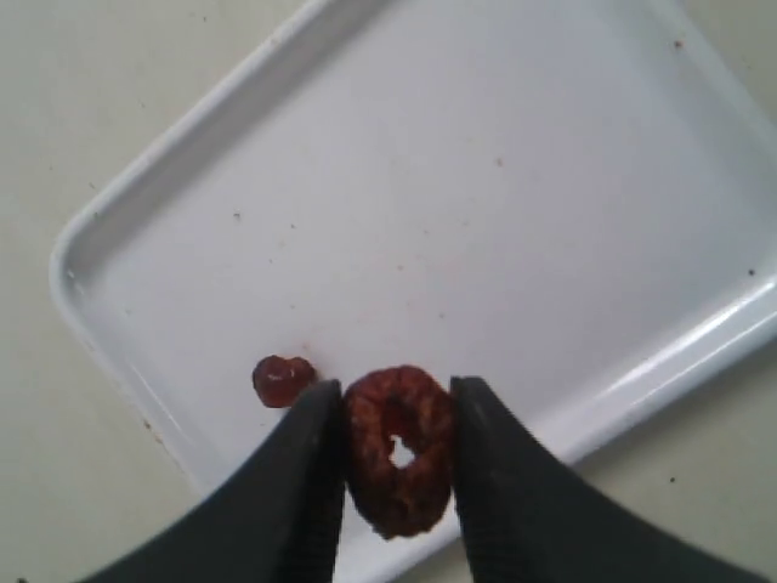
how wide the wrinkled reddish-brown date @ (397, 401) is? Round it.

2 centimeters

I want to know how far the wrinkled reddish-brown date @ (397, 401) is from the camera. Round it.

11 centimeters

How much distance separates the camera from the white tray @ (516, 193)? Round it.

22 centimeters

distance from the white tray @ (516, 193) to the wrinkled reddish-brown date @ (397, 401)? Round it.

13 centimeters

